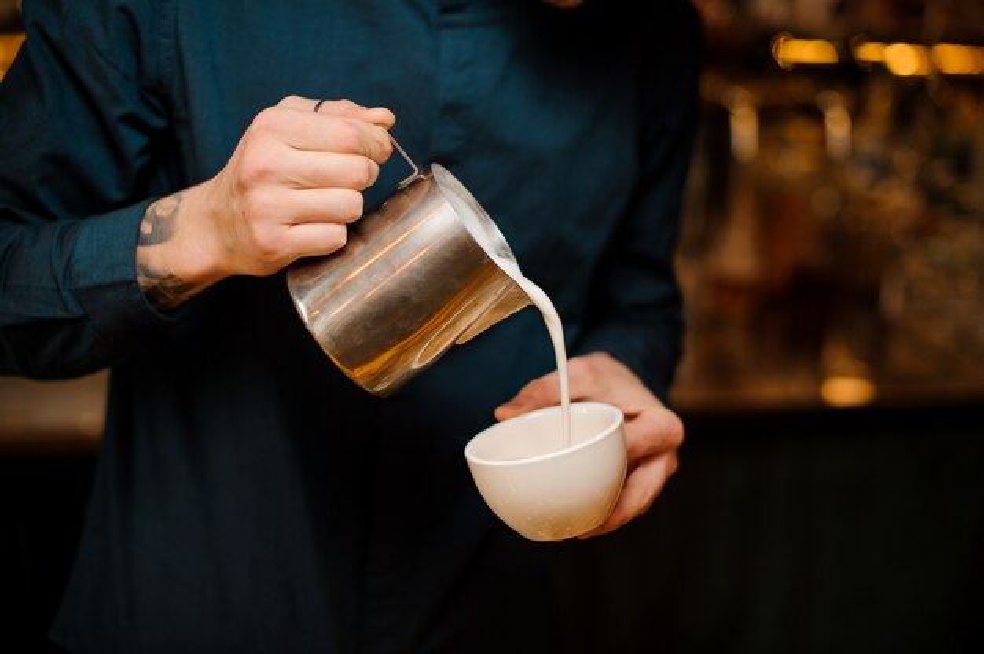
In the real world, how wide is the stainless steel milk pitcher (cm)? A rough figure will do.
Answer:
9
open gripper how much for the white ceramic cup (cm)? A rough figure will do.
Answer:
9
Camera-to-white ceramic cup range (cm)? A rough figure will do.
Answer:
90
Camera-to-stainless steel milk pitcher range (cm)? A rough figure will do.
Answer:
90
